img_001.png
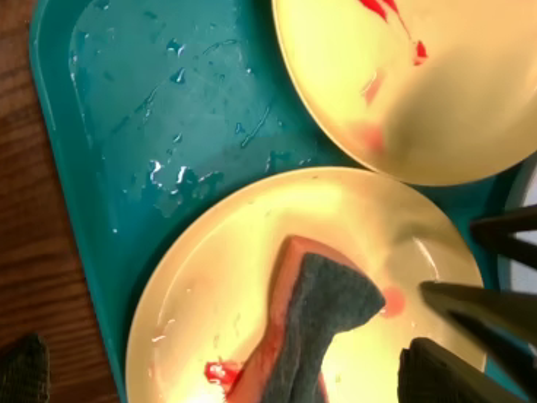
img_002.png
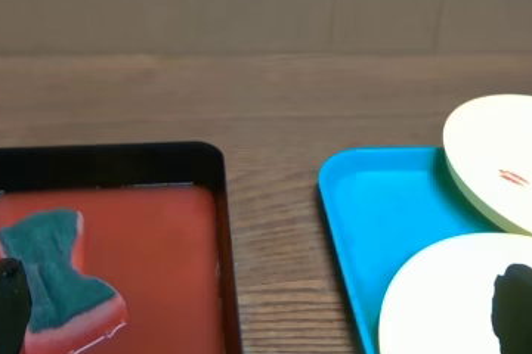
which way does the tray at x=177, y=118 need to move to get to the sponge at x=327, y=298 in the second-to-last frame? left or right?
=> right
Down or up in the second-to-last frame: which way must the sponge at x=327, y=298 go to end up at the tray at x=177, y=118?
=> up
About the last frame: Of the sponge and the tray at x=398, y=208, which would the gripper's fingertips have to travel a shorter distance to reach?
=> the sponge
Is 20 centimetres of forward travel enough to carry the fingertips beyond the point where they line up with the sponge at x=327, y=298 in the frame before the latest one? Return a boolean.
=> true
